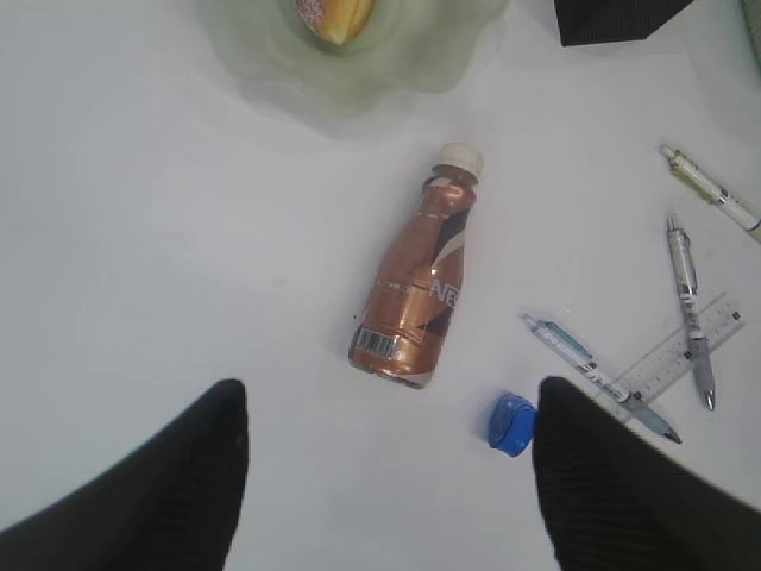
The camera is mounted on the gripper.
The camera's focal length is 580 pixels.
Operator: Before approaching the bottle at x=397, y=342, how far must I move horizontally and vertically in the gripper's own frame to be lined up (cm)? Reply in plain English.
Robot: To line the gripper up with the bottle at x=397, y=342 in its own frame, it should move 0.6 cm right and 10.0 cm down.
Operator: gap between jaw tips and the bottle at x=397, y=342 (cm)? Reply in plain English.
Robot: The Euclidean distance from the gripper fingertips to the bottle at x=397, y=342 is 24.0 cm.
